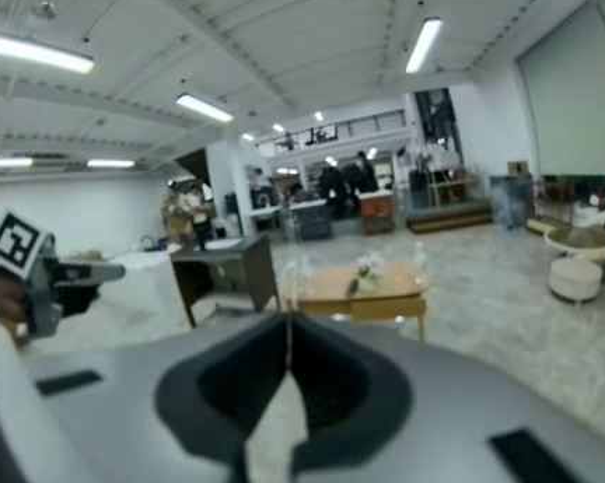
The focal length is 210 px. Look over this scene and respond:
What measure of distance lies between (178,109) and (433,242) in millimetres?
4707

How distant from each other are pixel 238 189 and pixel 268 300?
346.1 centimetres

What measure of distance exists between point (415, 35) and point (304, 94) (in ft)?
7.215

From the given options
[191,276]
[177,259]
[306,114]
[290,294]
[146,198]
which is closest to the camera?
[290,294]

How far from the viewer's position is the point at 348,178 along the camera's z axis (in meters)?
4.579

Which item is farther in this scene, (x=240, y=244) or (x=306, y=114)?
(x=306, y=114)

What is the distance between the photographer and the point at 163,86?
2.053 metres

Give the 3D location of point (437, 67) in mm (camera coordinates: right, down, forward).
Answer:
(2082, -2486, 2204)

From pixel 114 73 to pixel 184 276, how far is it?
8.295 ft

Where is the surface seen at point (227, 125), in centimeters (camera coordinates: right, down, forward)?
(-169.7, -261.3, 412.5)

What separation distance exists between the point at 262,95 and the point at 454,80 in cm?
373.4

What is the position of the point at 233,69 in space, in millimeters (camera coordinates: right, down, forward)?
(-915, -2285, 2157)

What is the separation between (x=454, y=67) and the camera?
265.1cm

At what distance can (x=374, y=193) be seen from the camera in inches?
146.79

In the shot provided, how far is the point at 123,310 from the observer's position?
89.24 inches

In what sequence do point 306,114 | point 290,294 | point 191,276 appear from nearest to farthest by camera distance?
point 290,294, point 191,276, point 306,114

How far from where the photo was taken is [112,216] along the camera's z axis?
4.237 m

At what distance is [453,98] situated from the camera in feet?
12.336

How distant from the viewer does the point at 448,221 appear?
327.9 centimetres

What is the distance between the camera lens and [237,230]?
15.453ft

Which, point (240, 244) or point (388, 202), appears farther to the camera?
point (388, 202)

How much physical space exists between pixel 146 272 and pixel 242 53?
9.276ft

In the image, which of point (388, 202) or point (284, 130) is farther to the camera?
point (284, 130)
